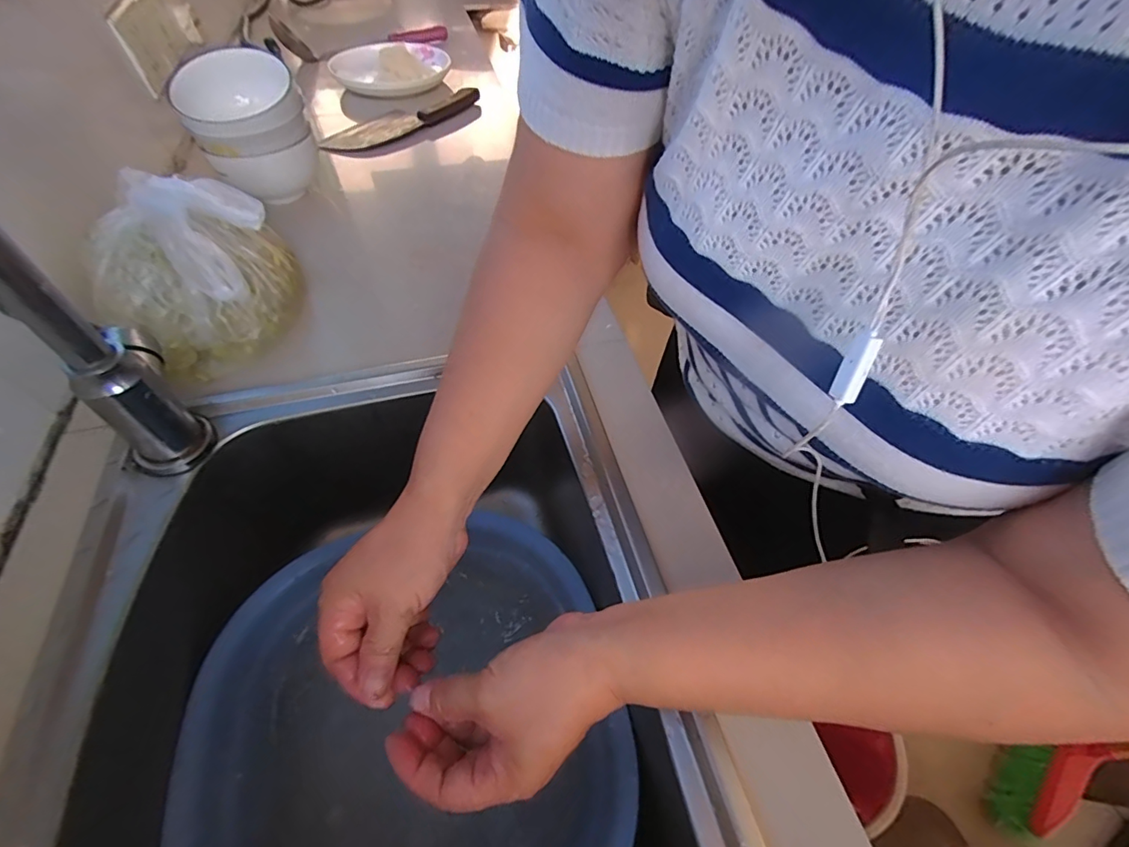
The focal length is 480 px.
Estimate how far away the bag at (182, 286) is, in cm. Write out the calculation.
Edges: (90, 273), (302, 273)
Real span ≈ 18.3 cm
Apparent span = 302 - 90 = 212 px
Distance from the camera = focal length × real span / apparent span = 480 × 18.3 / 212 = 41.4 cm
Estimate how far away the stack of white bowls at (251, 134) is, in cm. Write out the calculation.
Edges: (209, 51), (297, 198)
Real span ≈ 19.9 cm
Apparent span = √((297 - 209)² + (198 - 51)²) = 171 px
Distance from the camera = focal length × real span / apparent span = 480 × 19.9 / 171 = 55.9 cm
